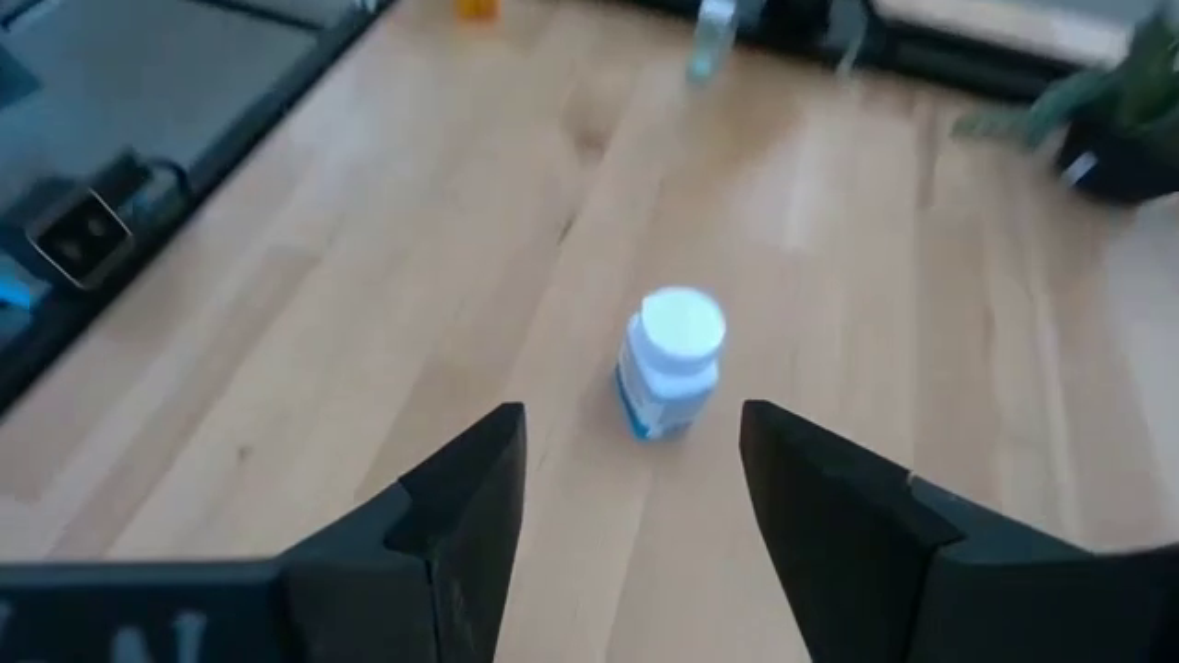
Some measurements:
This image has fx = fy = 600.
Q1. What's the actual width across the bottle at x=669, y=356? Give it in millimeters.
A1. About 50 millimeters, judging by the image.

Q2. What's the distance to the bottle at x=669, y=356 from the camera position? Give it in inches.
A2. Around 10.7 inches.

